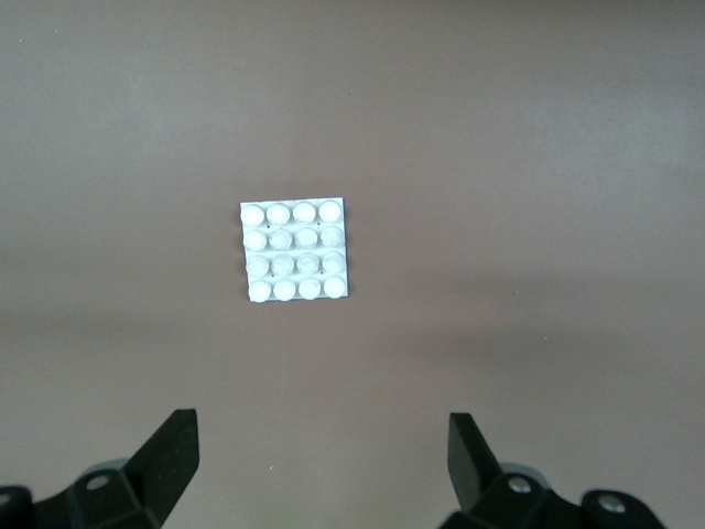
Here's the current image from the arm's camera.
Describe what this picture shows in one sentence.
A pale square with a four-by-four grid of round bumps lies on a plain greyish-brown surface, with two black gripper fingers at the bottom of the view.

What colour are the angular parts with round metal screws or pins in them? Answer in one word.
Black

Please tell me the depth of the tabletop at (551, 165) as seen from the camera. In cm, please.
53 centimetres

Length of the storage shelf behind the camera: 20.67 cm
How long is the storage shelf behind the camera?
The storage shelf behind the camera is 20.67 cm long.

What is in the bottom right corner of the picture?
A black gripper finger

